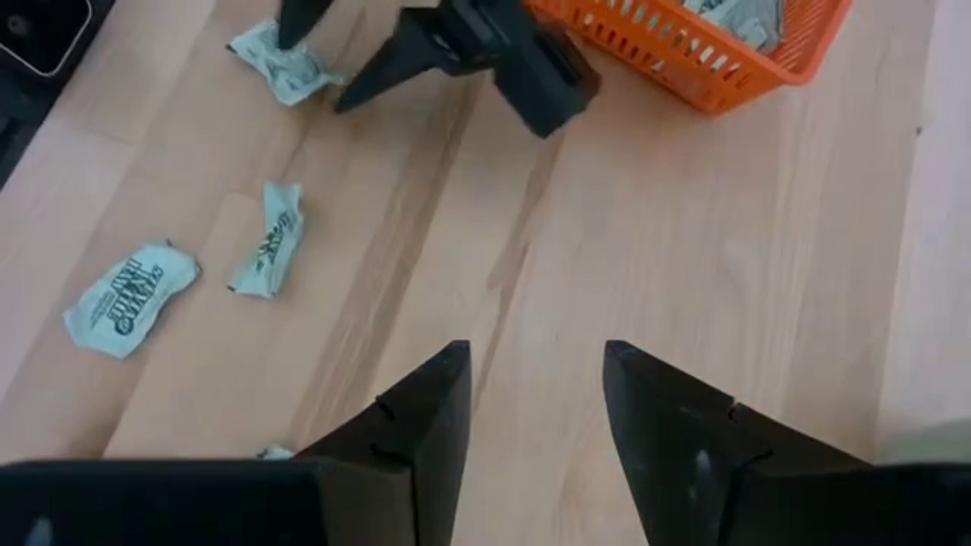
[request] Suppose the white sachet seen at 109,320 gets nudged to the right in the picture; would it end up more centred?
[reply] yes
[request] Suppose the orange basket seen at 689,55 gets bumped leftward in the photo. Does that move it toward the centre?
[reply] yes
